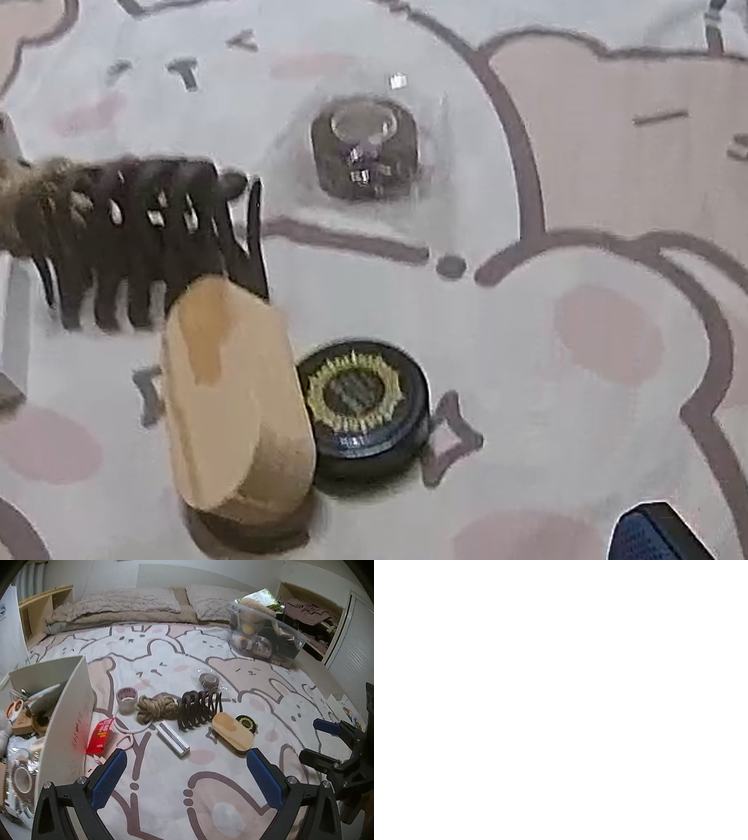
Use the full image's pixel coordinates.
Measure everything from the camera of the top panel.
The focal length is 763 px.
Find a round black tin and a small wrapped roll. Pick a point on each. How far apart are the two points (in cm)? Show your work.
Round black tin: at (363, 397), depth ≈ 24.0 cm
Small wrapped roll: at (367, 146), depth ≈ 32.0 cm
Gap in the image plane ≈ 9.6 cm
Depth gap = 32.0 − 24.0 = 8.0 cm
Total distance = √(gap in the image plane² + depth gap²) = √(9.6² + 8.0²) = 12.5 cm
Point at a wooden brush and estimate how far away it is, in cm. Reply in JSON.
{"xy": [237, 418], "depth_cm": 22.0}
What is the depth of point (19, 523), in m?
0.238
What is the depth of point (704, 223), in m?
0.304
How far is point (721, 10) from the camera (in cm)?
43.7
